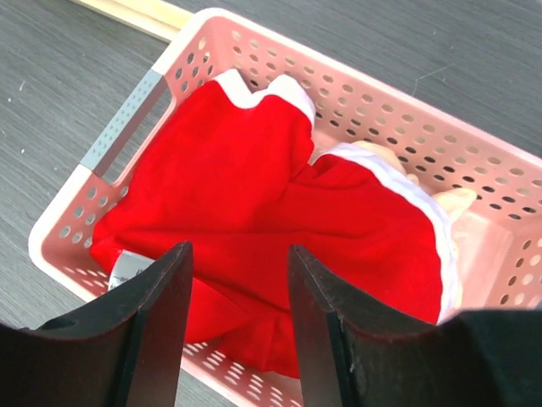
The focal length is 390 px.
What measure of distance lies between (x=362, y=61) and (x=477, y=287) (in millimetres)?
213

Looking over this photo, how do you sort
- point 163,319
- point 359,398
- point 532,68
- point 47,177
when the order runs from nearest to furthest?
point 359,398
point 163,319
point 47,177
point 532,68

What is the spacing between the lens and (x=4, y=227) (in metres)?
0.308

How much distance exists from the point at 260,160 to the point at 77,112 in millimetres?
199

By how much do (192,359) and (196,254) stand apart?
58mm

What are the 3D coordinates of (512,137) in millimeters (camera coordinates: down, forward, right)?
(-56, 339, 203)

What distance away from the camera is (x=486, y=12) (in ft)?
1.228

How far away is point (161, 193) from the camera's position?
0.242 metres

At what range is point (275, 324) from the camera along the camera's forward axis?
24.4 centimetres

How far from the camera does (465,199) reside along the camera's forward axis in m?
0.285

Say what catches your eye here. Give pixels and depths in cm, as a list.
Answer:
- pale peach underwear [452,201]: 28.1 cm

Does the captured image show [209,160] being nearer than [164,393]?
No

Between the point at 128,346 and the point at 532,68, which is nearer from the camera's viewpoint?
the point at 128,346

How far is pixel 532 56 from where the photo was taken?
0.362 m

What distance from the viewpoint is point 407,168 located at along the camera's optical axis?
0.312 m

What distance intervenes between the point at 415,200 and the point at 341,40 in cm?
18.9

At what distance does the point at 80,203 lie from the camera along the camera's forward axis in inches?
9.41

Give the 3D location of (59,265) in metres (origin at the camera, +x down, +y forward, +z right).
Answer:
(0.038, 0.228, -0.129)
